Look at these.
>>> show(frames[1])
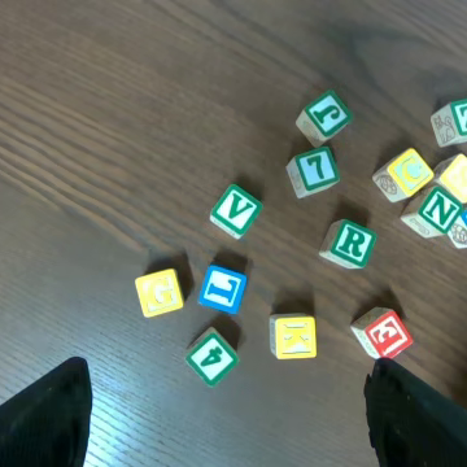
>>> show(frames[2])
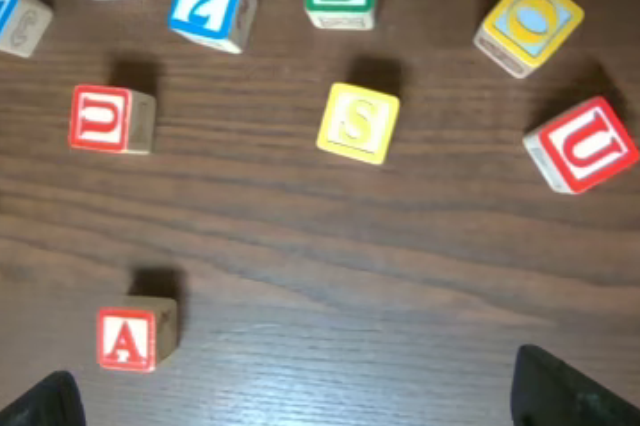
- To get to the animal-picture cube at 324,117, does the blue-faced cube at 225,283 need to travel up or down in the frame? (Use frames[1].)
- up
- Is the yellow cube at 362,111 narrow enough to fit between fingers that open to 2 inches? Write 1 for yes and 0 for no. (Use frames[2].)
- 1
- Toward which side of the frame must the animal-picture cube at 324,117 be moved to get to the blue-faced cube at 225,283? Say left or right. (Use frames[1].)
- left
